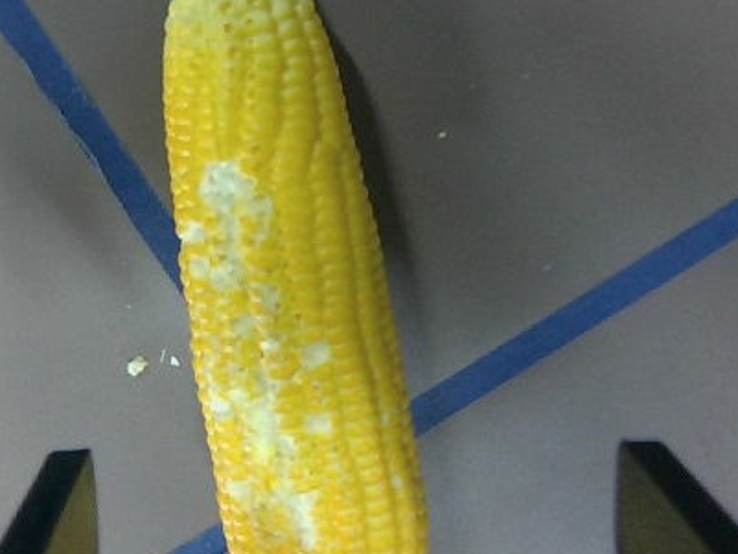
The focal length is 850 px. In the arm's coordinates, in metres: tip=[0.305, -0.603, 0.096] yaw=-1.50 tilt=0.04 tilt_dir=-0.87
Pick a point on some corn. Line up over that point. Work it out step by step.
Corn: pixel (297, 356)
Going straight down, the gripper lands at: (333, 396)
Offset right in the picture ≈ -0.008 m
Offset up in the picture ≈ 0.010 m
Picture right, in the arm's axes = (cos(yaw), sin(yaw)) = (cos(-1.50), sin(-1.50)) = (0.071, -0.997)
Picture up, in the arm's axes = (-sin(yaw), cos(yaw)) = (0.997, 0.071)
Move = offset right × picture right + offset up × picture up = -0.008 × (0.071, -0.997) + 0.010 × (0.997, 0.071) = (0.009, 0.009) m
Goal = tip + move = (0.305, -0.603) + (0.009, 0.009) = (0.314, -0.594) m
Distance to move = √(0.009² + 0.009²) = 0.013 m
Lined up before moving (within 0.02 m)? 0.013 < 0.02, so yes
